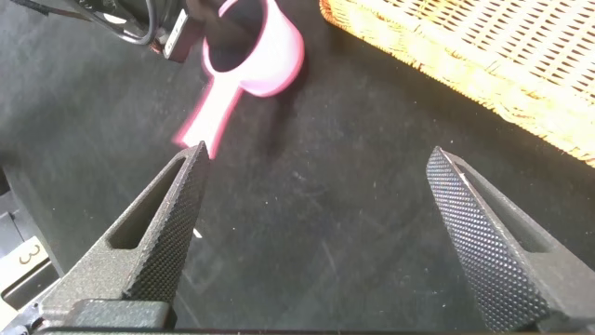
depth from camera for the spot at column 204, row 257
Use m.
Roughly 0.329 meters
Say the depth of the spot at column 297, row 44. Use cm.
Roughly 26.4 centimeters
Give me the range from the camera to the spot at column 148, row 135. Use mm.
Roughly 386 millimeters
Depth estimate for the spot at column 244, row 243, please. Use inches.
Roughly 12.3 inches
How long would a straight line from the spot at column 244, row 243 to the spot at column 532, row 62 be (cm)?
Roughly 29.4 centimeters
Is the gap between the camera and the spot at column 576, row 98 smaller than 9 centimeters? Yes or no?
No
